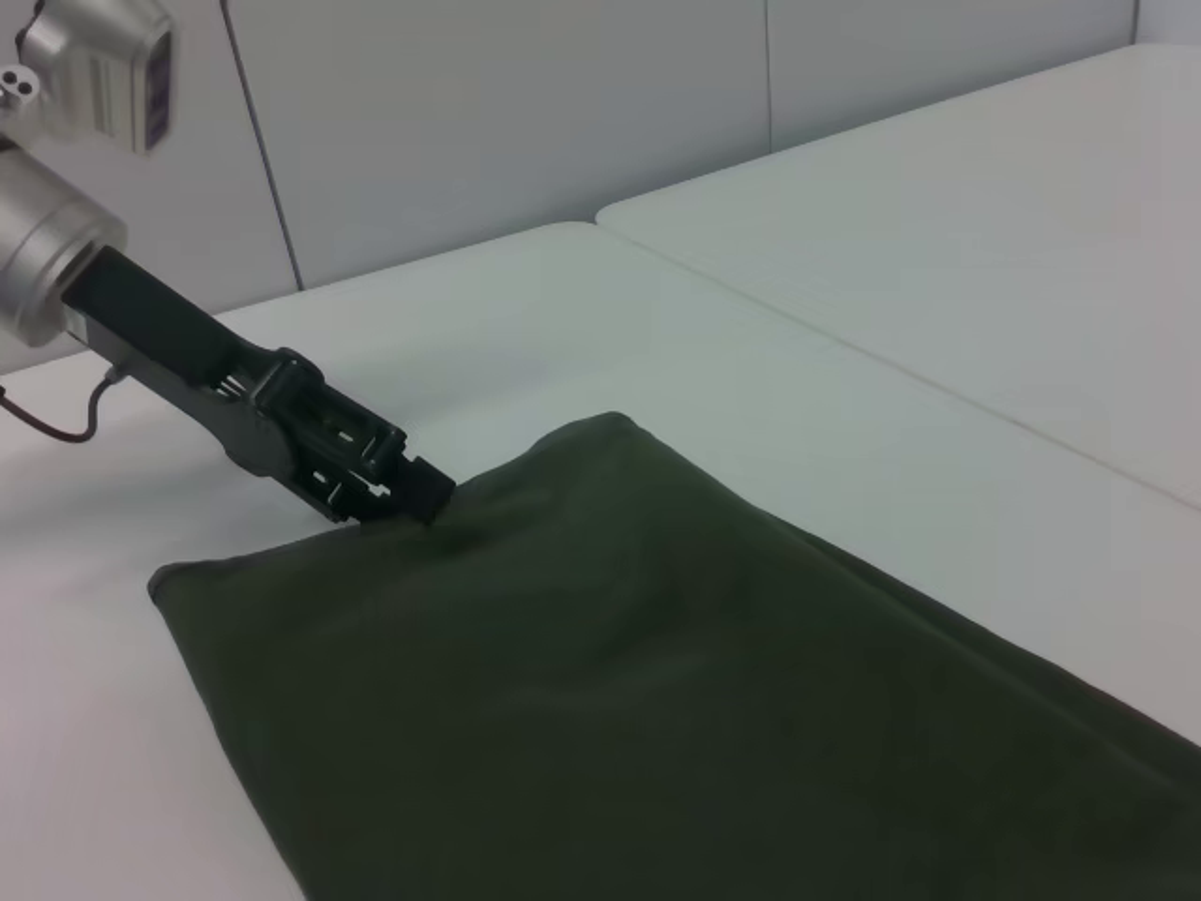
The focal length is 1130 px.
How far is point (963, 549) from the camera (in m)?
0.42
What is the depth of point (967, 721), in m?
0.34
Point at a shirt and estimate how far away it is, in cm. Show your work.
Location: (657, 697)
Edges: (182, 656), (1036, 656)
Apparent size = 1036 - 182 = 854 px
Physical size ≈ 29.6 cm
Distance from the camera = focal length * physical size / apparent size = 1130 * 29.6 / 854 = 39.2 cm
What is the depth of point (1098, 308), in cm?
58.4
